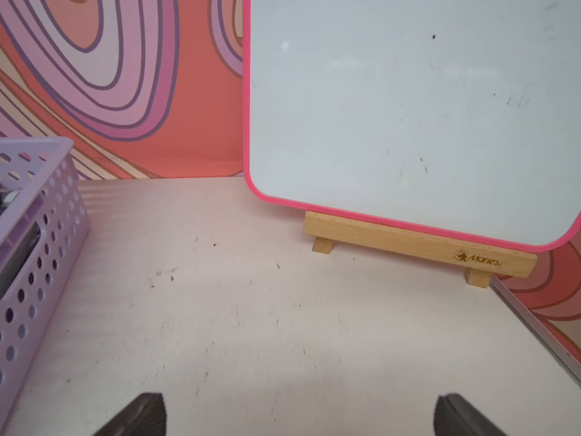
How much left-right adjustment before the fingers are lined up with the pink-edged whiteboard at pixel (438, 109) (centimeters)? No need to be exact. right: 9 centimetres
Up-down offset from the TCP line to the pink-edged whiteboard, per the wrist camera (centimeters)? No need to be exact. up: 8 centimetres
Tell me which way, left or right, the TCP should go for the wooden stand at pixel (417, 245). right
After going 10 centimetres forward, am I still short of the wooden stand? yes
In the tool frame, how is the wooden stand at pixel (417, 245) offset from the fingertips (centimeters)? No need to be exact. right: 10 centimetres / down: 2 centimetres / forward: 17 centimetres
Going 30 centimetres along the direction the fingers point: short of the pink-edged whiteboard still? no
